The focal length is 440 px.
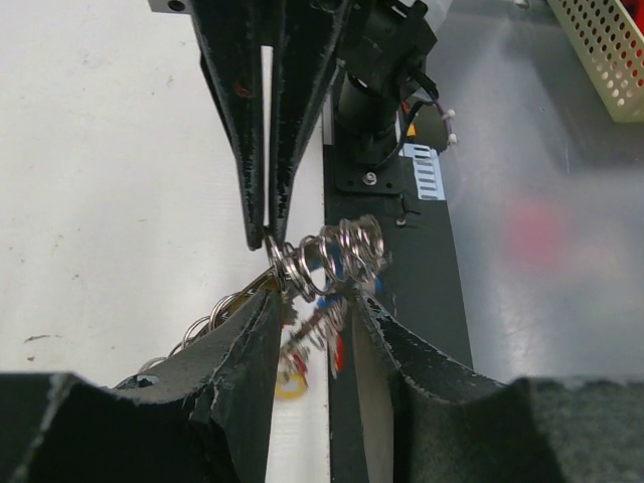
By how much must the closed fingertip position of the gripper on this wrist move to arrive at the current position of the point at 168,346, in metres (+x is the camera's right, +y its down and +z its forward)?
(-0.121, 0.064, 0.198)

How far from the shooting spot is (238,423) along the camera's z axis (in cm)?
7.3

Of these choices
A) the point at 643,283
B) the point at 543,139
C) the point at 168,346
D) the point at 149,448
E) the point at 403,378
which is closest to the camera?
the point at 149,448

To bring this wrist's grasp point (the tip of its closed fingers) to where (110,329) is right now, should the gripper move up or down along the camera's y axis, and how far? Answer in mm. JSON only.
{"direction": "down", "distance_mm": 51}

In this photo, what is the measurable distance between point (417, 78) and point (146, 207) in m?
0.263

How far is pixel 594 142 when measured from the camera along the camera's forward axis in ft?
1.741

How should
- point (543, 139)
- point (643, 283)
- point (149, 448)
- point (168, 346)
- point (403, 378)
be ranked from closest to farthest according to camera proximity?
1. point (149, 448)
2. point (403, 378)
3. point (168, 346)
4. point (643, 283)
5. point (543, 139)

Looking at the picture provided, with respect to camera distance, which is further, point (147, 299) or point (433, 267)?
point (433, 267)

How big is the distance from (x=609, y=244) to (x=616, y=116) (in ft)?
0.625

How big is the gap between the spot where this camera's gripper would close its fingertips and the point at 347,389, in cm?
23.2

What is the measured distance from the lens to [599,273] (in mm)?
446

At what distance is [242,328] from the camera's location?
4.11 inches

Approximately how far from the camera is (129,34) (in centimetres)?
47.7

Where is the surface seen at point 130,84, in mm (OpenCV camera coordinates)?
(-199, -163, 449)

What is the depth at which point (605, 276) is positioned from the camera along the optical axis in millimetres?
446

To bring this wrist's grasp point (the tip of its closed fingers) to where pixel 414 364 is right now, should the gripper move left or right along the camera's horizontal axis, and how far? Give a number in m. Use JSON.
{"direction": "right", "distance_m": 0.020}

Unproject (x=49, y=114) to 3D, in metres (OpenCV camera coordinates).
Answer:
(-0.264, -0.123, 0.418)

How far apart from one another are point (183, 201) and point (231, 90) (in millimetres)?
299

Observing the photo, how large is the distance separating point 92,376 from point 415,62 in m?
0.362

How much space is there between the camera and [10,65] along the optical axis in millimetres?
436

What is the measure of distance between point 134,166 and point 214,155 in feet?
0.247

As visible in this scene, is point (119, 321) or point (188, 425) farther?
point (119, 321)

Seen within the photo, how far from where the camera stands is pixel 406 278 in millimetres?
405

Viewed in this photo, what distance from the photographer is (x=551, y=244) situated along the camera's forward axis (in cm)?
45.4

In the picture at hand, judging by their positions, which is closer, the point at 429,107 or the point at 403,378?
the point at 403,378

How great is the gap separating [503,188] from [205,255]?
321mm

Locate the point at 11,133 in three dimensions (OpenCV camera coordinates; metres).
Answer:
(-0.291, -0.101, 0.403)
